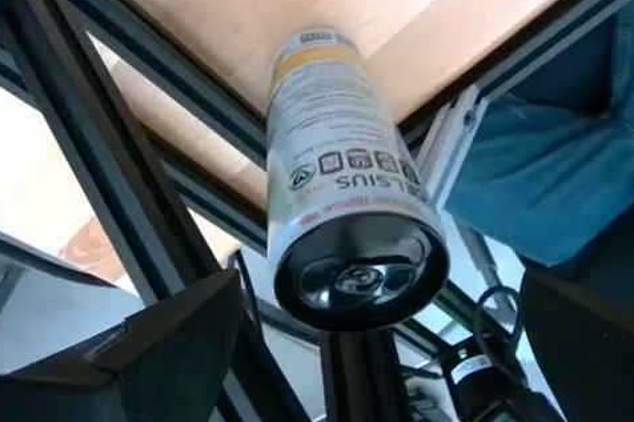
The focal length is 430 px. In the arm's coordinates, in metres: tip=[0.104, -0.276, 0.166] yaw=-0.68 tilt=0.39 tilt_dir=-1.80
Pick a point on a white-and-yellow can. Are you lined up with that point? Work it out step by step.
White-and-yellow can: at (344, 169)
Spot straight below the gripper: (351, 238)
Offset right in the image ≈ 0.002 m
Offset up in the image ≈ 0.009 m
Image right, in the arm's axes = (cos(yaw), sin(yaw)) = (cos(-0.68), sin(-0.68)) = (0.778, -0.629)
Image up, in the arm's axes = (-sin(yaw), cos(yaw)) = (0.629, 0.778)
Move = offset right × image right + offset up × image up = 0.002 × (0.778, -0.629) + 0.009 × (0.629, 0.778) = (0.007, 0.006) m
New position = tip + move = (0.104, -0.276) + (0.007, 0.006) = (0.111, -0.270) m
Length of the move = √(0.007² + 0.006²) = 0.009 m
Lined up (within 0.02 m)? 0.009 < 0.02, so yes
